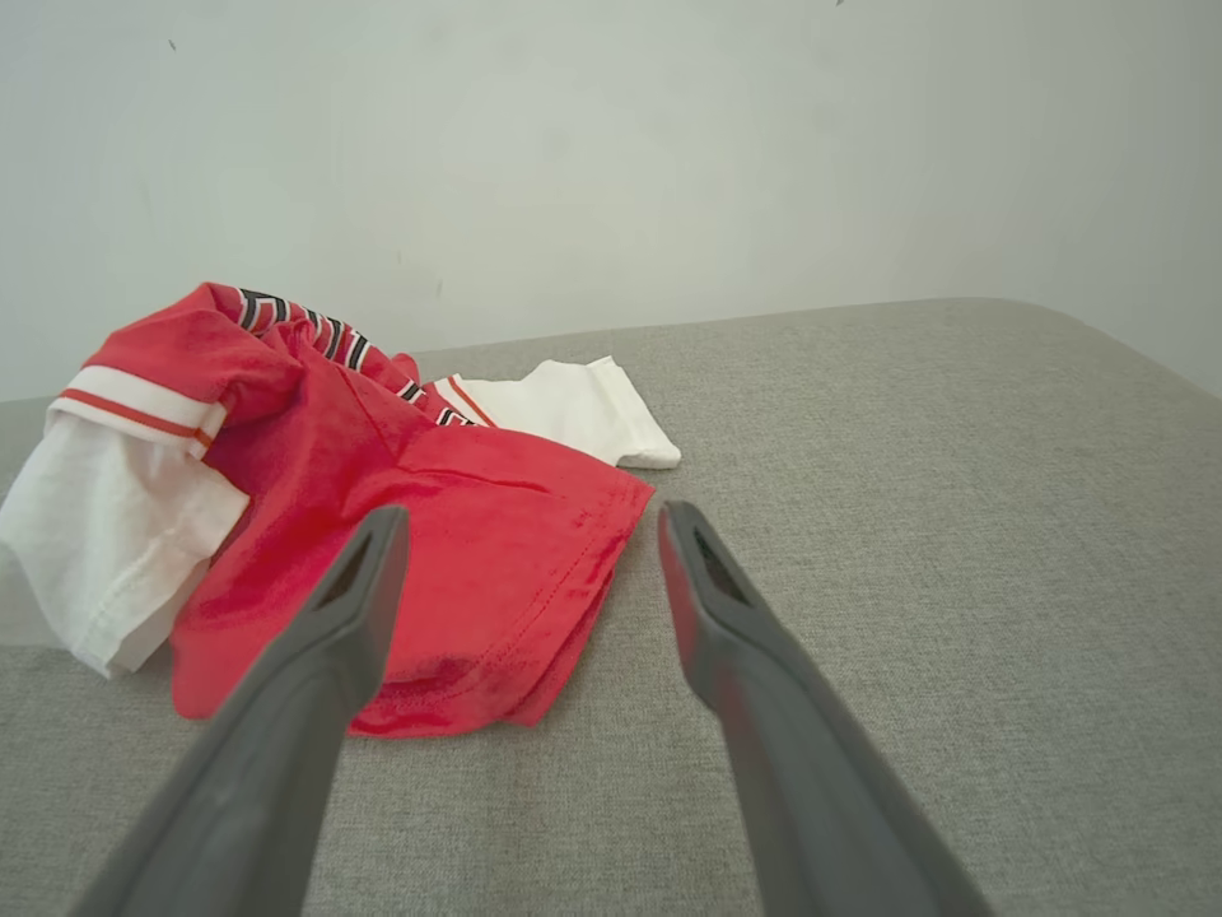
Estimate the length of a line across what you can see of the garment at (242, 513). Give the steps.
Actual size: about 19.3 cm
Edge pixels: (45, 438), (585, 644)
Apparent size = sqrt((585 - 45)^2 + (644 - 438)^2) = 578 px
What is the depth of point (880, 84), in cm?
52.2
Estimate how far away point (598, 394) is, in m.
0.35
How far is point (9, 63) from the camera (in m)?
0.54
